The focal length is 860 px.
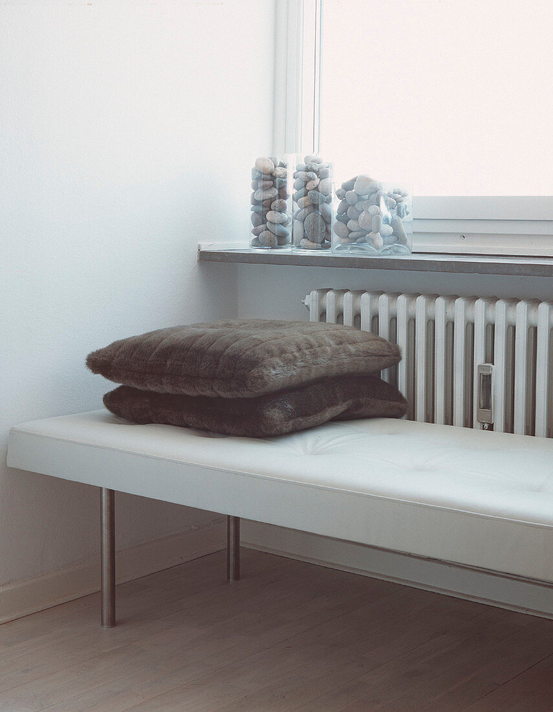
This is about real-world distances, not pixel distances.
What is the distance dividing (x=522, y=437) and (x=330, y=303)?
0.58 meters

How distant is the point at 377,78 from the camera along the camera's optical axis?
2.11m

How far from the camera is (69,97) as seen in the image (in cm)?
180

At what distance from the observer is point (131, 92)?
1.93 m

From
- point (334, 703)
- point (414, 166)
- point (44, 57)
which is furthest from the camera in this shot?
point (414, 166)

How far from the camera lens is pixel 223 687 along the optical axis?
151 centimetres

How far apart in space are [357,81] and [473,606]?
1.29 meters

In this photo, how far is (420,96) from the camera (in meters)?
2.04

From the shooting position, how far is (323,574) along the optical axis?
2086 mm

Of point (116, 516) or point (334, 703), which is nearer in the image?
point (334, 703)

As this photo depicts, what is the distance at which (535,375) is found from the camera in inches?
71.1

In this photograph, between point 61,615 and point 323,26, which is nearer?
point 61,615

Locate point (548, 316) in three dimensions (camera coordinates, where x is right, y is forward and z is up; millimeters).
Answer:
(541, 1708, 79)

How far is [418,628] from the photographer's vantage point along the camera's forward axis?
69.4 inches

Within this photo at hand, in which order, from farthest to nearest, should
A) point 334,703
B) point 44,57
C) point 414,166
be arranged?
1. point 414,166
2. point 44,57
3. point 334,703

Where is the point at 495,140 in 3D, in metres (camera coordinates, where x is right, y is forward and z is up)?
(0.49, 1.93, 0.48)

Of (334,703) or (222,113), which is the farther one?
(222,113)

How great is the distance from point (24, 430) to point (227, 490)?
1.72ft

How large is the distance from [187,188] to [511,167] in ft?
2.50

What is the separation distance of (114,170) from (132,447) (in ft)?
2.29

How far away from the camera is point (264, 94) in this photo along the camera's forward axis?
7.41ft

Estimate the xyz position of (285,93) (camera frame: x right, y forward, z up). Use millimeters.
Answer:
(24, 2270, 694)

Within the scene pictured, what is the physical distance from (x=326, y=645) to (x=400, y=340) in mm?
664
